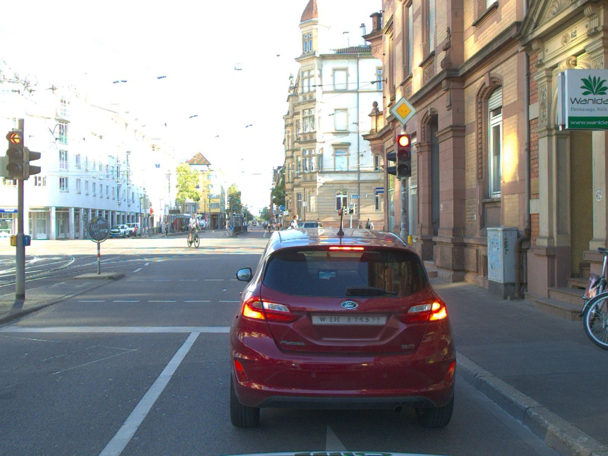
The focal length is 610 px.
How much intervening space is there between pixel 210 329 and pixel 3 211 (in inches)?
2404

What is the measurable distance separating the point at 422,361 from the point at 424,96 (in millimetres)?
13519

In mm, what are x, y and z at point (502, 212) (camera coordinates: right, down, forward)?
(4069, -310, 12536)

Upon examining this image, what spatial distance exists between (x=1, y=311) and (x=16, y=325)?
1.18 meters

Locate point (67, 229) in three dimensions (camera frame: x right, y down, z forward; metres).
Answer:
(-29.02, 0.21, 75.72)

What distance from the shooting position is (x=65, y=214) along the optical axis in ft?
246

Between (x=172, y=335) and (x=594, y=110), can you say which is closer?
(x=594, y=110)

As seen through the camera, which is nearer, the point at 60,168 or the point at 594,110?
the point at 594,110

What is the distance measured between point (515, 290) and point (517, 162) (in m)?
2.31

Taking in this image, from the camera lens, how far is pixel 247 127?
28.0 metres

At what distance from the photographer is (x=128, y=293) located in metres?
13.3

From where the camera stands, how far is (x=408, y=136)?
19.2m

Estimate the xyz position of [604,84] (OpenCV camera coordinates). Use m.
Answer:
(3.74, -1.70, 7.58)

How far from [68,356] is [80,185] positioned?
68.8 metres

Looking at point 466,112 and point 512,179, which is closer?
point 512,179

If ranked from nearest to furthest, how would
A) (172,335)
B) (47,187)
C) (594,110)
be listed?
(594,110) → (172,335) → (47,187)

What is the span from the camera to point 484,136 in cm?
1363

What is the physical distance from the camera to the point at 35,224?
67.6 meters

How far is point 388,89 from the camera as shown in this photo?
23.5 m

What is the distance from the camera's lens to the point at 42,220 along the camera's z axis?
69.1 metres

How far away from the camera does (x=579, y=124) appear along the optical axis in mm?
7581

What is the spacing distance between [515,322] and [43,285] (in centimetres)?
1075

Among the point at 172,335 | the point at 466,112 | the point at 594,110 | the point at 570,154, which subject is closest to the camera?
the point at 594,110
